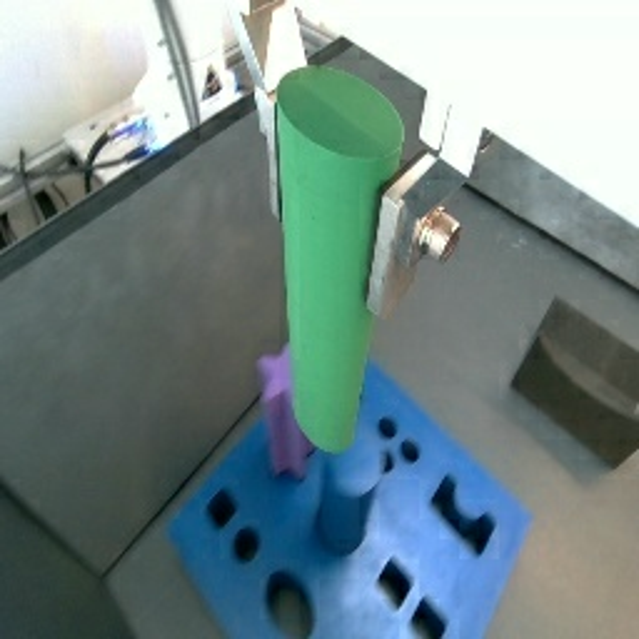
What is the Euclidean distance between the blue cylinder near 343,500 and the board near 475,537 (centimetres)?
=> 18.6
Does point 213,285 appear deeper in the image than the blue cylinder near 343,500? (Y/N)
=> Y
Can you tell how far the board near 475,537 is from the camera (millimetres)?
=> 367
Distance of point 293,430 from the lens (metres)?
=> 0.316
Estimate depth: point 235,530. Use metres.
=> 0.334
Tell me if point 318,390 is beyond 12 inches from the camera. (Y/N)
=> N
